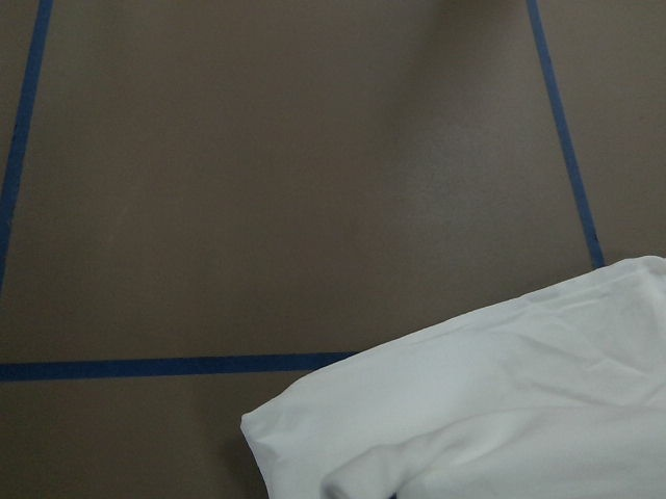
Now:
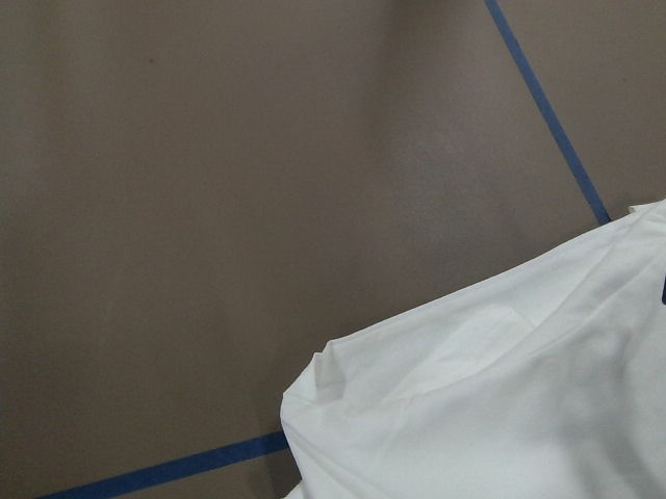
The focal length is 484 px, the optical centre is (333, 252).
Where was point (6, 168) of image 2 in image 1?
[46, 43]
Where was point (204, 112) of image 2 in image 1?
[266, 29]
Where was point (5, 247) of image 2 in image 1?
[29, 124]
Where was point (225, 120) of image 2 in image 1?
[286, 42]
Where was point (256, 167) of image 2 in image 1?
[309, 99]
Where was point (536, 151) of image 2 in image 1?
[613, 147]
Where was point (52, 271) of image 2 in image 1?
[73, 160]
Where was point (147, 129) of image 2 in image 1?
[202, 34]
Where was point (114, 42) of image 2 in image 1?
out of view
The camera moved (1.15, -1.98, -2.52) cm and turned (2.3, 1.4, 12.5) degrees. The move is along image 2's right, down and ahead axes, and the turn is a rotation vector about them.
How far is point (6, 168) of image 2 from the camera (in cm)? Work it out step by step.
Match in image 1: (46, 43)
Lens distortion: small
Corrected for the turn = (46, 43) rotated by (-2.3, -1.4, -12.5) degrees = (-3, 130)
Shift in y = 130 - 168 = -38 px
Pixels from centre = 130 - 252 = -122 px
Depth = (focal length × move down - pixels from centre × move ahead) / shift = (484 × (-1.98) - (-122) × (-2.52)) / (-38) = (-958.32 - 307.44) / (-38) = -1265.76 / (-38) = 33.3 cm
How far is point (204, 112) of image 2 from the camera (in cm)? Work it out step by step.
Match in image 1: (266, 29)
Lens distortion: small
Corrected for the turn = (266, 29) rotated by (-2.3, -1.4, -12.5) degrees = (211, 72)
Shift in y = 72 - 112 = -40 px
Pixels from centre = 72 - 252 = -180 px
Depth = (focal length × move down - pixels from centre × move ahead) / shift = (484 × (-1.98) - (-180) × (-2.52)) / (-40) = (-958.32 - 453.6) / (-40) = -1411.92 / (-40) = 35.3 cm
